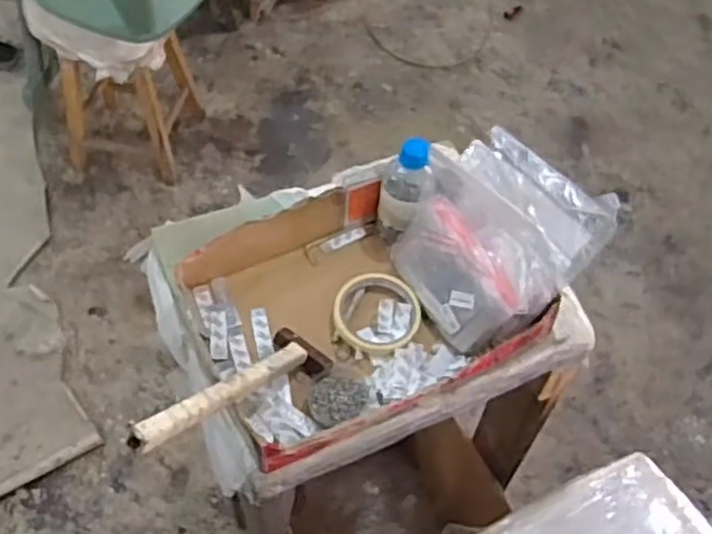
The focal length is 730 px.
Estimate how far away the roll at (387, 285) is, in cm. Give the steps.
Edges: (332, 314), (421, 314)
True size across the view ≈ 9.5 cm
Apparent size = 421 - 332 = 89 px
Depth = focal length * true size / apparent size = 730 * 9.5 / 89 = 77.9 cm
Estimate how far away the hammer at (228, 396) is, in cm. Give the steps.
Edges: (128, 445), (310, 344)
True size across the view ≈ 18.5 cm
Apparent size = sqrt((310 - 128)^2 + (445 - 344)^2) = 208 px
Depth = focal length * true size / apparent size = 730 * 18.5 / 208 = 64.9 cm
